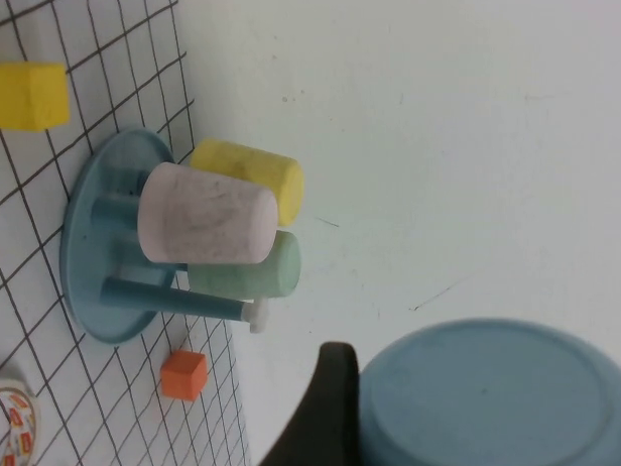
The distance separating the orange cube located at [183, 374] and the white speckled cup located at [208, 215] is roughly 279 mm.
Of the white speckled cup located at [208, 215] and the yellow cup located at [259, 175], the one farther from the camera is the yellow cup.
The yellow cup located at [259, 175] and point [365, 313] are 320 mm apart.
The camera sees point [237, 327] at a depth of 859 mm.
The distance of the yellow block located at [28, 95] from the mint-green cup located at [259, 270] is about 232 mm.
